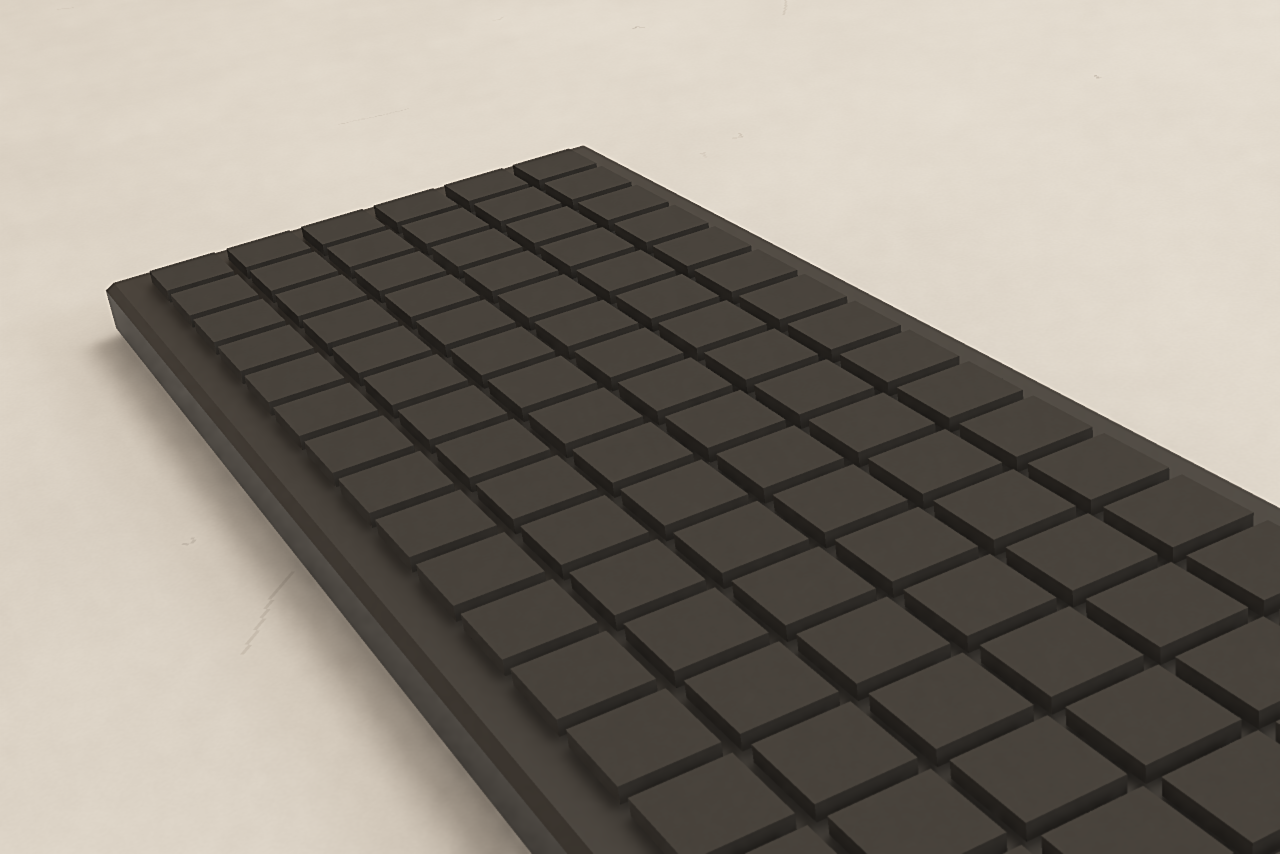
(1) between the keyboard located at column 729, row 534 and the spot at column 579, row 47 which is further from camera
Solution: The spot at column 579, row 47.
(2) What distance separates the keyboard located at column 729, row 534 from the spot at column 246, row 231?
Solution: Close to 253mm.
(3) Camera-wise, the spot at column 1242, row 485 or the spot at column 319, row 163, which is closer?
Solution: It's the spot at column 1242, row 485.
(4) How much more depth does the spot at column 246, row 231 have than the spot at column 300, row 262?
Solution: My estimate is 75mm.
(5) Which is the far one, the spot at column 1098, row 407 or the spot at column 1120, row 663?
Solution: The spot at column 1098, row 407, it's more distant.
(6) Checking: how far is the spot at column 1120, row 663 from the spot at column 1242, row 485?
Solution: They're about 84mm apart.
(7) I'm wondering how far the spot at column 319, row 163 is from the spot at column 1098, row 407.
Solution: That's roughly 278mm.
